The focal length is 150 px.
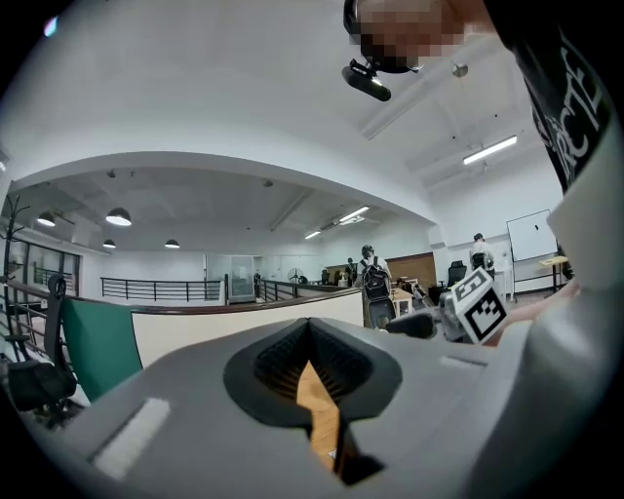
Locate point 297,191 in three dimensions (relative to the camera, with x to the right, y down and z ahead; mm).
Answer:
(-324, -1597, 4102)

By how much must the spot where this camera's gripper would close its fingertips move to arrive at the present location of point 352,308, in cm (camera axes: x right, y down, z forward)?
(39.8, 52.9, 117.4)

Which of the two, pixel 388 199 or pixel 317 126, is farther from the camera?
pixel 388 199

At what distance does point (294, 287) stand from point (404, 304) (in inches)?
114.33

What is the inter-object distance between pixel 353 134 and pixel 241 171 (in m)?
2.004

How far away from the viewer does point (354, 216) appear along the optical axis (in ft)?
15.977

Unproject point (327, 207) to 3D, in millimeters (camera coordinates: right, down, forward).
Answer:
(644, -1408, 5116)

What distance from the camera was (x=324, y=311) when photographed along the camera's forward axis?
114.0cm

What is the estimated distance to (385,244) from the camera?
5.053 meters

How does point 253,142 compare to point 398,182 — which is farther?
point 398,182

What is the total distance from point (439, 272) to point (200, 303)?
8.618 metres

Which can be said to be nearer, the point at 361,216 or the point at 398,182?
the point at 398,182

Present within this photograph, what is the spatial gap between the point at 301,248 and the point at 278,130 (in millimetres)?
5302

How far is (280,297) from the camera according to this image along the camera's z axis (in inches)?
147.98

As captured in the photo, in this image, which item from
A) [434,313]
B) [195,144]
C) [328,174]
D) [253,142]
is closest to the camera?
[434,313]

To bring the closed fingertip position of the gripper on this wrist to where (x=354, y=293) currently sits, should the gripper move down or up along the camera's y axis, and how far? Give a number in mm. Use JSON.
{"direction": "down", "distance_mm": 397}

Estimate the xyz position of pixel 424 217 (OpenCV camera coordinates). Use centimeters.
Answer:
(273.8, -68.0, 292.7)

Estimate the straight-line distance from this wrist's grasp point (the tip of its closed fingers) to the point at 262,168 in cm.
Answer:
142.1

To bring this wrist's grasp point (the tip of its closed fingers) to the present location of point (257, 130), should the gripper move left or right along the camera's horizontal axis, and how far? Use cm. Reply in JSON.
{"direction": "left", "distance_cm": 51.6}

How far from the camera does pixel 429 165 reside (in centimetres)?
280.3

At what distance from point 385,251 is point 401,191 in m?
3.021

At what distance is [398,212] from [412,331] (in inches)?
114.84

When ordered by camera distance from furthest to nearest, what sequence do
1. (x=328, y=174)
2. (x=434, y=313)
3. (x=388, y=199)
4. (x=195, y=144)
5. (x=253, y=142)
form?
1. (x=388, y=199)
2. (x=328, y=174)
3. (x=253, y=142)
4. (x=195, y=144)
5. (x=434, y=313)

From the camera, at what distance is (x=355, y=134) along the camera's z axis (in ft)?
6.886

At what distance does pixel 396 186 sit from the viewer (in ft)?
7.863

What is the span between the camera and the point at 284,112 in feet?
4.655

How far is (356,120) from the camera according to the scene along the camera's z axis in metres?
2.116
